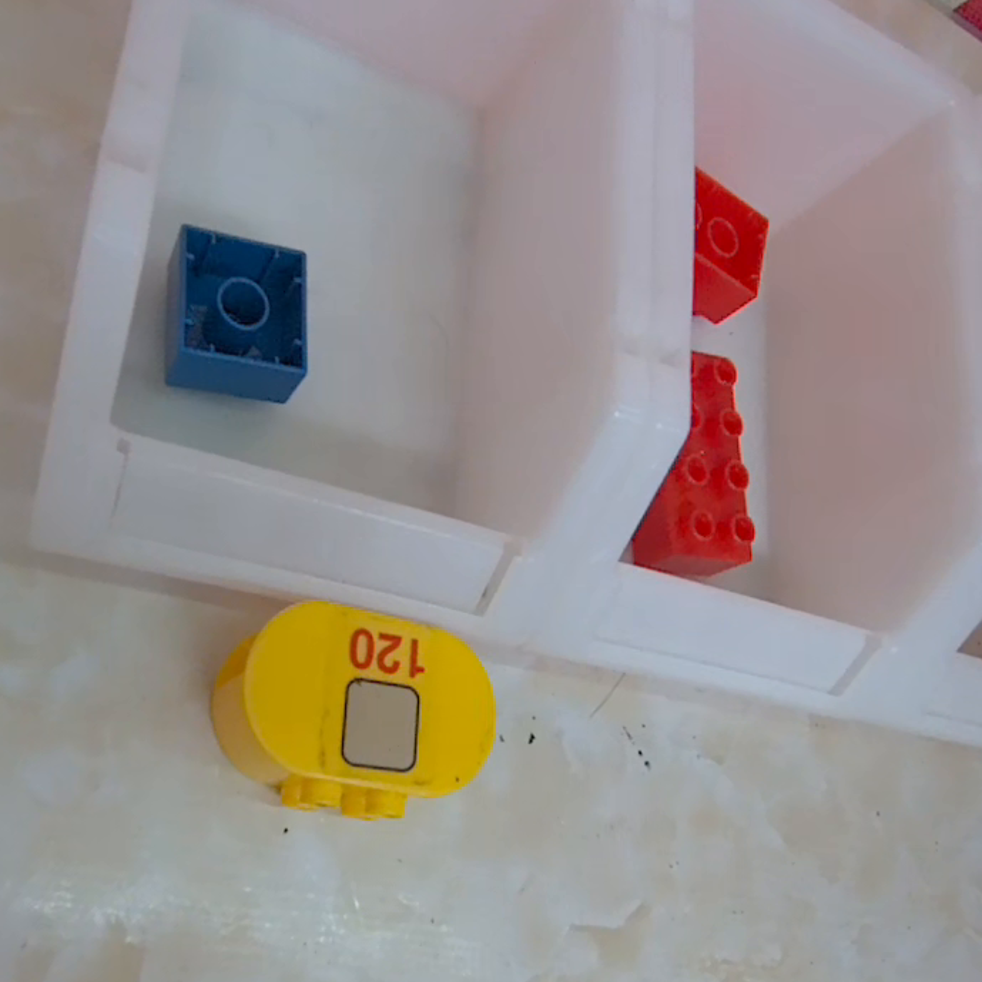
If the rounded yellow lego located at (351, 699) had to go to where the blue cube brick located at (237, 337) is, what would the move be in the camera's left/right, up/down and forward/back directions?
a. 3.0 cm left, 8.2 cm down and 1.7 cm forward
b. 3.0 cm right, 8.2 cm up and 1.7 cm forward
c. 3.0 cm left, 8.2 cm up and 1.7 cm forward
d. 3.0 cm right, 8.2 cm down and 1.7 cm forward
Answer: c
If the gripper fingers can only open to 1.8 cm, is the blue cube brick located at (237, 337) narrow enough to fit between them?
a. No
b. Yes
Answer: a
